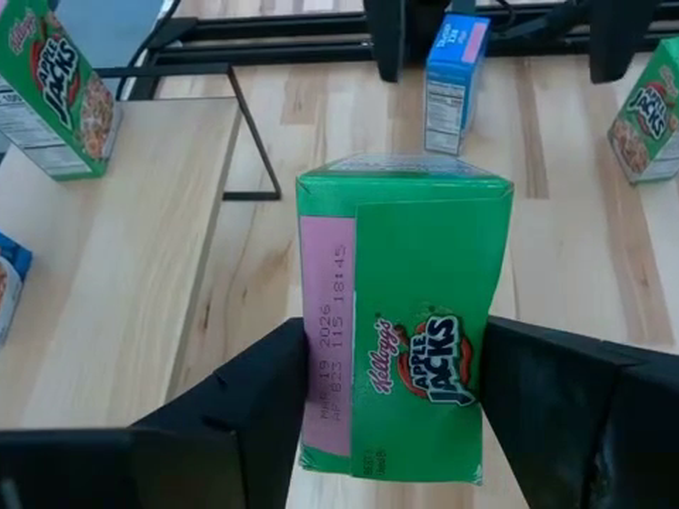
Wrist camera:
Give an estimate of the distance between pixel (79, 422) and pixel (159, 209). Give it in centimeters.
about 15.3 centimeters
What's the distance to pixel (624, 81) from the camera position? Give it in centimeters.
about 54.1 centimeters
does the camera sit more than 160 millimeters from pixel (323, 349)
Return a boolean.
false
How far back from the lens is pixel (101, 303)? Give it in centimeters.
about 31.4 centimeters
